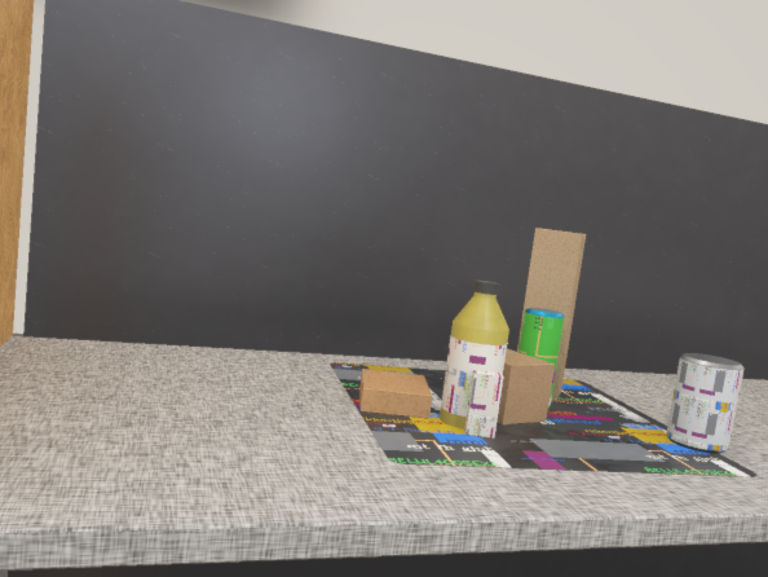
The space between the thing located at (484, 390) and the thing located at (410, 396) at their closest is 2.0 inches.
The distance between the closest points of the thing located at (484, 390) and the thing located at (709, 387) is 9.4 inches.
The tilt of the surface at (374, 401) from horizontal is 90°.
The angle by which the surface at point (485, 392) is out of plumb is 0°.
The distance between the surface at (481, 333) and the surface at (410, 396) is 4.6 inches.
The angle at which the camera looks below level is 6°.
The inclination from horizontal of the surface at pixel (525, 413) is 90°.
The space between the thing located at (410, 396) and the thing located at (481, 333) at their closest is 0.5 inches.
